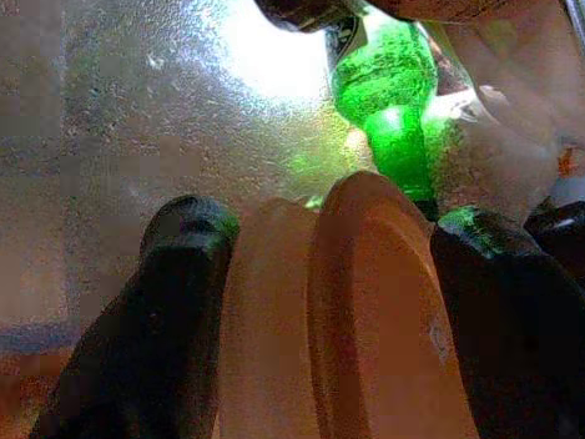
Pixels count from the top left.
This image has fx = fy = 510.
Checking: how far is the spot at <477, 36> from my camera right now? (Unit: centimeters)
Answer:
26.3 cm
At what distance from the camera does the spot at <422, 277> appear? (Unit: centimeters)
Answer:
17.5 cm
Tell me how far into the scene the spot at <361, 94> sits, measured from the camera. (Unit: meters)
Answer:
0.314 m
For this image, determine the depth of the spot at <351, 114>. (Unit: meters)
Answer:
0.326 m
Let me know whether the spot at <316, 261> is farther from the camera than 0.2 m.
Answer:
no
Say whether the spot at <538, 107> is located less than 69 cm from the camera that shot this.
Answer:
yes
